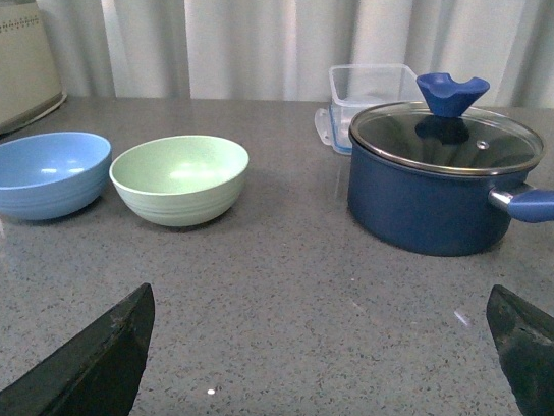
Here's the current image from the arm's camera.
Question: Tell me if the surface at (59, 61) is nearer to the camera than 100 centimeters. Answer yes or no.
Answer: yes

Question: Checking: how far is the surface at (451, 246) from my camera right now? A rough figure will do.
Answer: It's 35 centimeters away.

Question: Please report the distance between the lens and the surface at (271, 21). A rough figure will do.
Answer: That's 72 centimeters.

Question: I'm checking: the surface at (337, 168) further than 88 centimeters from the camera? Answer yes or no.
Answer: no

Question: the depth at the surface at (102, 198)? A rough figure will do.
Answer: I'd say 45 centimeters.

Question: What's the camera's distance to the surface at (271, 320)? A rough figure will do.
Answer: It's about 30 centimeters away.

